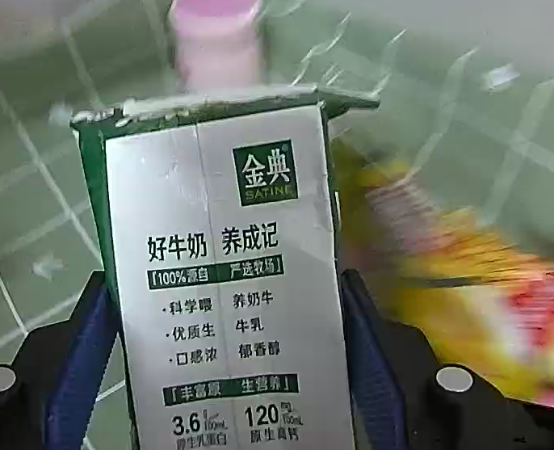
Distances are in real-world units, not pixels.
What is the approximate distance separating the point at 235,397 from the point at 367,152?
209 mm

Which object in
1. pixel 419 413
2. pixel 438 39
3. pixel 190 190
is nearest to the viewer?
pixel 419 413

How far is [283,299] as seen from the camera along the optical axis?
0.115 m

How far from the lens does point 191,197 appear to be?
114 mm

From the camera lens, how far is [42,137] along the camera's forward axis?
292mm

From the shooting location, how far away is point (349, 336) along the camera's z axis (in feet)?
0.384

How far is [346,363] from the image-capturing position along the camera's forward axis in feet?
0.380

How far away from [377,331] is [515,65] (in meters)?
0.214

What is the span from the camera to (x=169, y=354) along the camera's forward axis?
114 millimetres

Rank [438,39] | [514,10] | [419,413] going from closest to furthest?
1. [419,413]
2. [514,10]
3. [438,39]

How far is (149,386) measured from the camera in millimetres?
113

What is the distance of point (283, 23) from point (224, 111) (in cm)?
26.4

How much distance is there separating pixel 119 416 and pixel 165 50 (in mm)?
225

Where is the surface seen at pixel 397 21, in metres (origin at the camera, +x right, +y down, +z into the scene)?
(0.083, -0.132, 0.306)

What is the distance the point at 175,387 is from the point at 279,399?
0.080 ft

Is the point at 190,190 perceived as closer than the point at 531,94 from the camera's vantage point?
Yes

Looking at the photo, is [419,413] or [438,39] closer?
[419,413]

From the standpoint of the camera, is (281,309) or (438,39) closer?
(281,309)

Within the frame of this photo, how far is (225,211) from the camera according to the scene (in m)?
0.114

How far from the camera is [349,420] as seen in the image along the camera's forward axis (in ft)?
0.374

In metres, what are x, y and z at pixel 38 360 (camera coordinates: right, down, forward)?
(-0.048, 0.029, 0.092)

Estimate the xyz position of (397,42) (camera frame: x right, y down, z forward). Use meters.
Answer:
(0.081, -0.116, 0.305)

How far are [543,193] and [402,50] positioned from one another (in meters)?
0.130
